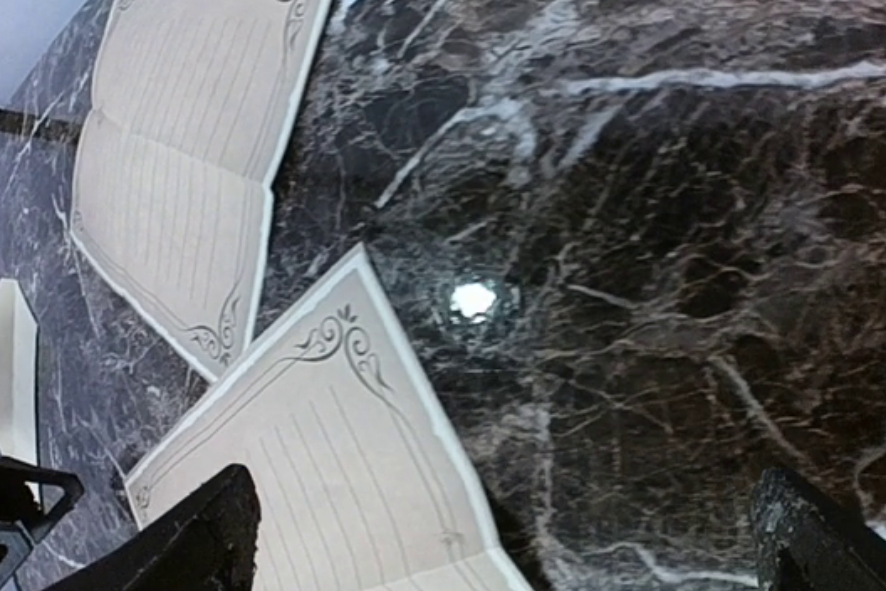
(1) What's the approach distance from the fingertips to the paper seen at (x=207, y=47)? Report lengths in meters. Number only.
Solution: 0.187
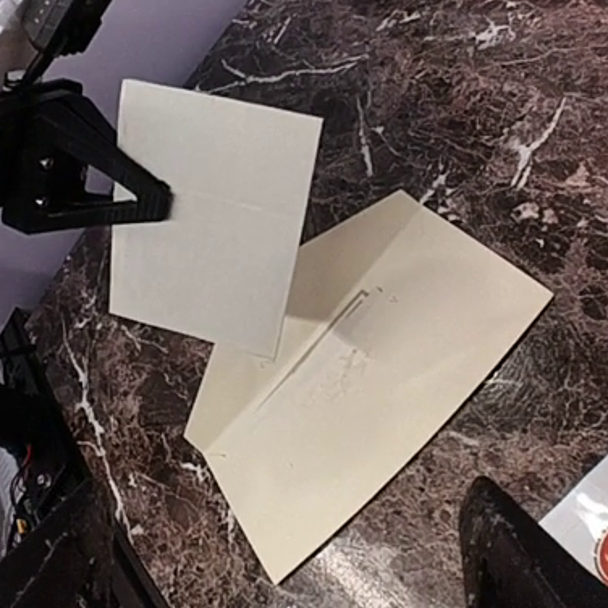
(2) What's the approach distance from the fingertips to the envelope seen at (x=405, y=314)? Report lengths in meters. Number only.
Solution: 0.196
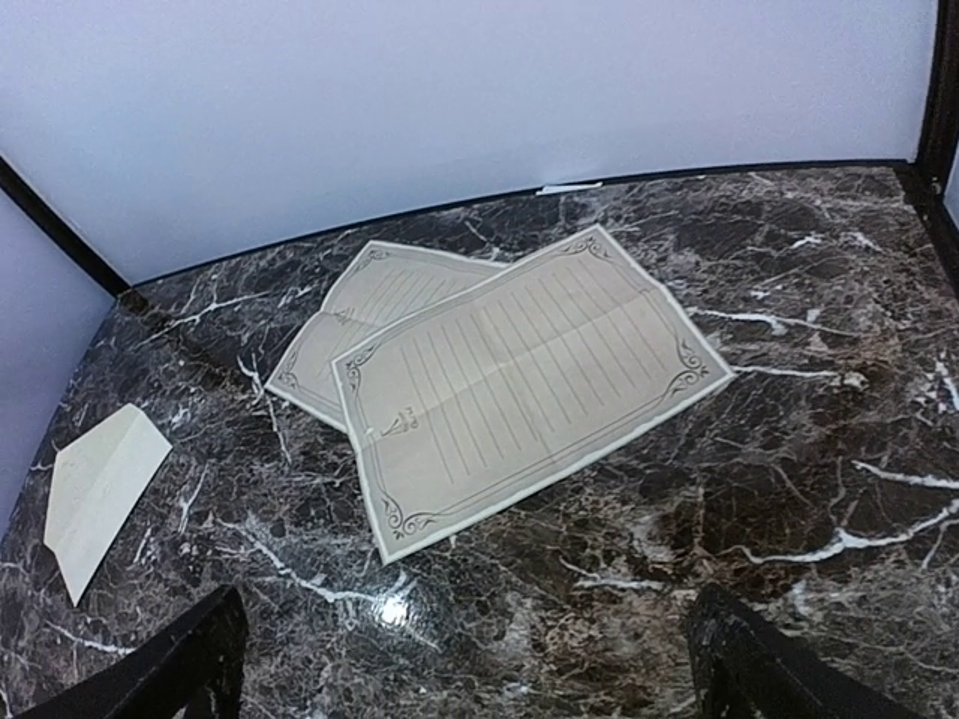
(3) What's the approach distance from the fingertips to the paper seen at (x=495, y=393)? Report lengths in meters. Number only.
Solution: 0.247
